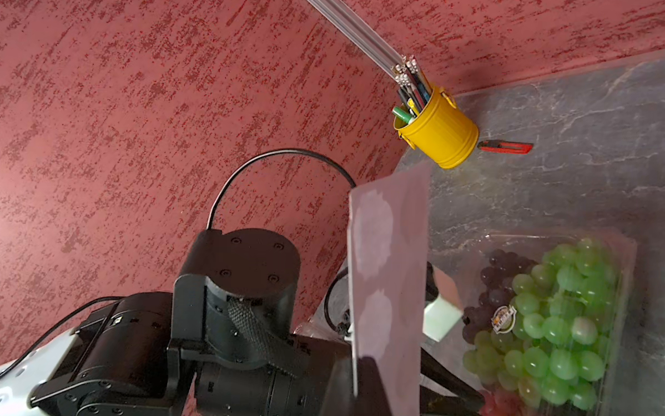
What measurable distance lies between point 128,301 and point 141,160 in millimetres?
459

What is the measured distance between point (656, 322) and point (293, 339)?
0.293 meters

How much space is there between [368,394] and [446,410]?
209 mm

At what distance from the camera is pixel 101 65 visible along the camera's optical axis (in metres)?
0.647

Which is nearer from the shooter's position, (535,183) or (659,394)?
(659,394)

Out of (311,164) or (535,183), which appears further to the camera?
(311,164)

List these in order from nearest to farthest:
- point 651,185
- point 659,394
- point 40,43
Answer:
1. point 659,394
2. point 651,185
3. point 40,43

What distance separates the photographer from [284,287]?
228mm

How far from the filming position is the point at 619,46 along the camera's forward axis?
1.511 ft

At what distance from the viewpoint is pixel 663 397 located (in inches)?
11.05

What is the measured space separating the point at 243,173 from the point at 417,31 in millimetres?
424

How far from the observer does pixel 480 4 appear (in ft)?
1.732

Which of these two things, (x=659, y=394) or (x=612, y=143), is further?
(x=612, y=143)

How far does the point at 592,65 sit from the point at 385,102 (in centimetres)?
42.1

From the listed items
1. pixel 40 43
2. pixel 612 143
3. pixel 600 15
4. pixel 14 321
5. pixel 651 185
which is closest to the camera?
pixel 651 185

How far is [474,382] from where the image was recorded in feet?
1.205

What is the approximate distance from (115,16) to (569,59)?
0.751m

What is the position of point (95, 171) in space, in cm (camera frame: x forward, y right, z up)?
(66.6, -41.1, 6.2)

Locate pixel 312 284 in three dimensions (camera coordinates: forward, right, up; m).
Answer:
(0.826, -0.040, -0.149)

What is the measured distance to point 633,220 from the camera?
0.352m

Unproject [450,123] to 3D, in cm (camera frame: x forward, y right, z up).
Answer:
(59.6, 19.4, 13.2)

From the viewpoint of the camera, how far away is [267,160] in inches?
30.03

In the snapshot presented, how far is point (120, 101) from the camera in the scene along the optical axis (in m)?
0.663
